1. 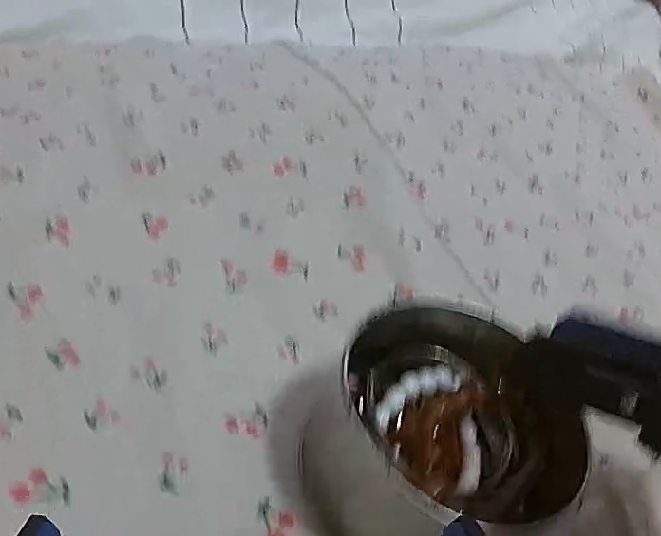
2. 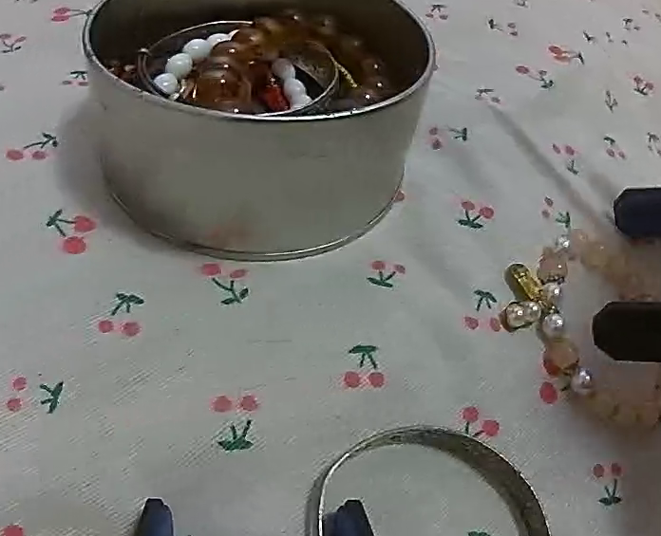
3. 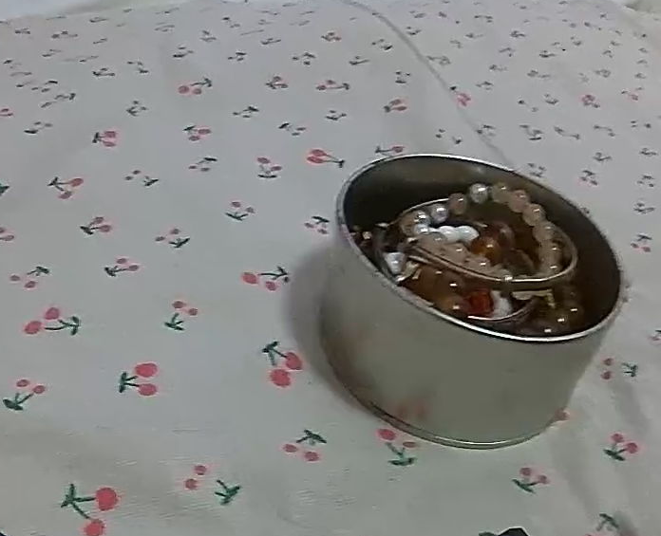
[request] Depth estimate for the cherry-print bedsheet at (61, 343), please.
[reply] In camera coordinates, the cherry-print bedsheet at (61, 343) has a depth of 17.2 cm.
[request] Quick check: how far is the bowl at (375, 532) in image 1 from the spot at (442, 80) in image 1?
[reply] Going straight from the bowl at (375, 532) in image 1 to the spot at (442, 80) in image 1 covers 37.7 cm.
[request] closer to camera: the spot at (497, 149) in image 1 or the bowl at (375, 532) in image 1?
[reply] Between the spot at (497, 149) in image 1 and the bowl at (375, 532) in image 1, the lens is nearest to the bowl at (375, 532) in image 1.
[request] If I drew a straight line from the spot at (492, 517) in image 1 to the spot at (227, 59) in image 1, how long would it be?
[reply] The straight-line distance between the spot at (492, 517) in image 1 and the spot at (227, 59) in image 1 is 35.3 cm.
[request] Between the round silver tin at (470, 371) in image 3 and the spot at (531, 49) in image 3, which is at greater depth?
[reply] Of the two, the round silver tin at (470, 371) in image 3 and the spot at (531, 49) in image 3, the farther is the spot at (531, 49) in image 3.
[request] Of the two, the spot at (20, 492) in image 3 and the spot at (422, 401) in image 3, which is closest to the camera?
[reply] Between the spot at (20, 492) in image 3 and the spot at (422, 401) in image 3, the one that comes first in depth is the spot at (20, 492) in image 3.
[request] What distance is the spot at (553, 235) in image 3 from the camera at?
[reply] Along the camera's viewing axis, the spot at (553, 235) in image 3 is 20.3 cm out.
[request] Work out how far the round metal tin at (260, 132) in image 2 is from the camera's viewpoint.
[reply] Along the camera's viewing axis, the round metal tin at (260, 132) in image 2 is 12.7 cm out.
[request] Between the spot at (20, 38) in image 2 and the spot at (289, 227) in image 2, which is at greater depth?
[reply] Checking the spot at (20, 38) in image 2 against the spot at (289, 227) in image 2, the farther from the camera turns out to be the spot at (20, 38) in image 2.
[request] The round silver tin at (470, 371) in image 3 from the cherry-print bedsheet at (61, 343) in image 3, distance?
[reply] The round silver tin at (470, 371) in image 3 and the cherry-print bedsheet at (61, 343) in image 3 are 12.5 cm apart.
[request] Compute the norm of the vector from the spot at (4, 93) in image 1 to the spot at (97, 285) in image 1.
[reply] The actual distance between the spot at (4, 93) in image 1 and the spot at (97, 285) in image 1 is close to 17.2 cm.
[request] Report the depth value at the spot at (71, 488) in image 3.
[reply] The photo places the spot at (71, 488) in image 3 at a depth of 13.7 cm.
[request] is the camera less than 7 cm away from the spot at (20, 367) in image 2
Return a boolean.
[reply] false
